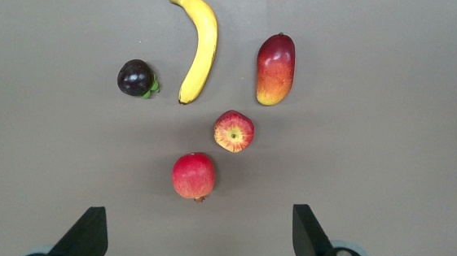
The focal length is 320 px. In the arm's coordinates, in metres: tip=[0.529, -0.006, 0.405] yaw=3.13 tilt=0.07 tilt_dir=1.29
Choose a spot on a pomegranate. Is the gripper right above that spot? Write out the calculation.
Pomegranate: at (192, 171)
Spot straight below the gripper: (220, 93)
Gap right in the image: about -0.048 m
Gap up in the image: about -0.126 m
Image right, in the arm's axes = (cos(yaw), sin(yaw)) = (cos(3.13), sin(3.13)) = (-1.000, 0.012)
Image up, in the arm's axes = (-sin(yaw), cos(yaw)) = (-0.012, -1.000)
Move = gap right * image right + gap up * image up = -0.048 * (-1.000, 0.012) + (-0.126) * (-0.012, -1.000) = (0.050, 0.125) m
New position = tip + move = (0.529, -0.006) + (0.050, 0.125) = (0.579, 0.119) m
Distance to move = sqrt(0.050^2 + 0.125^2) = 0.135 m
Lined up (within 0.02 m)? 0.135 >= 0.02, so no
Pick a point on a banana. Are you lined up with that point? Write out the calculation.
Banana: at (201, 15)
Spot straight below the gripper: (220, 93)
Gap right in the image: about -0.027 m
Gap up in the image: about 0.136 m
Image right, in the arm's axes = (cos(yaw), sin(yaw)) = (cos(3.13), sin(3.13)) = (-1.000, 0.012)
Image up, in the arm's axes = (-sin(yaw), cos(yaw)) = (-0.012, -1.000)
Move = gap right * image right + gap up * image up = -0.027 * (-1.000, 0.012) + 0.136 * (-0.012, -1.000) = (0.025, -0.136) m
New position = tip + move = (0.529, -0.006) + (0.025, -0.136) = (0.554, -0.142) m
Distance to move = sqrt(0.025^2 + (-0.136)^2) = 0.138 m
Lined up (within 0.02 m)? 0.138 >= 0.02, so no
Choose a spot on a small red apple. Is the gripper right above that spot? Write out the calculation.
Small red apple: at (234, 127)
Spot straight below the gripper: (220, 93)
Gap right in the image: about 0.024 m
Gap up in the image: about -0.048 m
Image right, in the arm's axes = (cos(yaw), sin(yaw)) = (cos(3.13), sin(3.13)) = (-1.000, 0.012)
Image up, in the arm's axes = (-sin(yaw), cos(yaw)) = (-0.012, -1.000)
Move = gap right * image right + gap up * image up = 0.024 * (-1.000, 0.012) + (-0.048) * (-0.012, -1.000) = (-0.023, 0.048) m
New position = tip + move = (0.529, -0.006) + (-0.023, 0.048) = (0.506, 0.042) m
Distance to move = sqrt((-0.023)^2 + 0.048^2) = 0.053 m
Lined up (within 0.02 m)? 0.053 >= 0.02, so no
